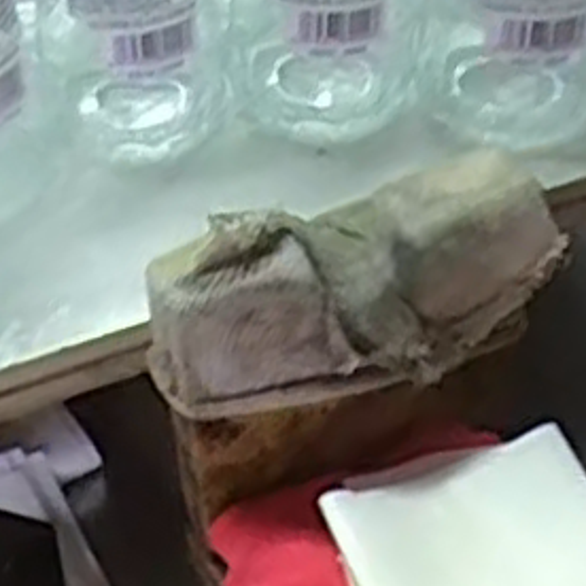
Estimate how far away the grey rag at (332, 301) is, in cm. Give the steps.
Endpoints: (150, 342), (570, 243)
Actual size ~ 13.3 cm
Size in pixels = sqrt((570 - 150)**2 + (342 - 243)**2) = 432 px
Focal length ~ 1290 px
Depth = focal length * actual size / size in pixels = 1290 * 13.3 / 432 = 39.7 cm
